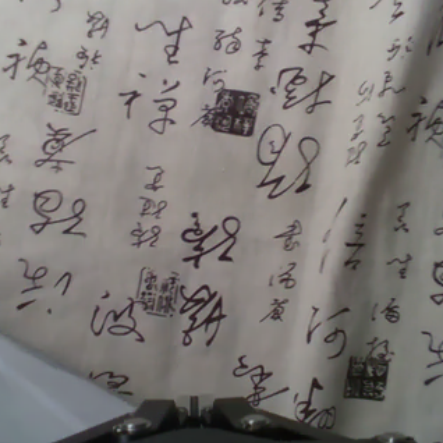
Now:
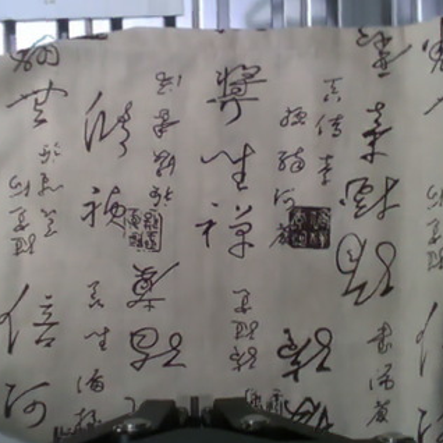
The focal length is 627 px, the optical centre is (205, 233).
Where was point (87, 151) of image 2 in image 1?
[19, 0]
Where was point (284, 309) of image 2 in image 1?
[196, 193]
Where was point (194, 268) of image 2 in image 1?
[110, 136]
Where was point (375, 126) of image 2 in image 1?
[319, 16]
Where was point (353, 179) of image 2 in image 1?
[287, 67]
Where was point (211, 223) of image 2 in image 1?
[135, 94]
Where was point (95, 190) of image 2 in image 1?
[22, 42]
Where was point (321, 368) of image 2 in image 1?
[223, 257]
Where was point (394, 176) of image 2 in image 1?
[331, 71]
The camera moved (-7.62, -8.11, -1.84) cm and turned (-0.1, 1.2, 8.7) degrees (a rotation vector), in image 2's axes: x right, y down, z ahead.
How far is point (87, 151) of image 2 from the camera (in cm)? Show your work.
In image 1: (19, 0)
Lens distortion: small
Without the rotation = (19, 0) rotated by (0.1, -1.2, -8.7) degrees = (-29, 29)
Disparity in y = 29 − 151 = -122 px
Pixels from centre = 29 − 233 = -204 px
Depth = (focal length × move down − pixels from centre × move ahead) ÷ disparity = (627 × (-8.11) − (-204) × (-1.84)) ÷ (-122) = (-5084.97 − 375.36) ÷ (-122) = -5460.33 ÷ (-122) = 44.8 cm
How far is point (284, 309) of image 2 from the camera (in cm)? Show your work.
In image 1: (196, 193)
Lens distortion: small
Without the rotation = (196, 193) rotated by (0.1, -1.2, -8.7) degrees = (177, 195)
Disparity in y = 195 − 309 = -114 px
Pixels from centre = 195 − 233 = -38 px
Depth = (focal length × move down − pixels from centre × move ahead) ÷ disparity = (627 × (-8.11) − (-38) × (-1.84)) ÷ (-114) = (-5084.97 − 69.92) ÷ (-114) = -5154.89 ÷ (-114) = 45.2 cm
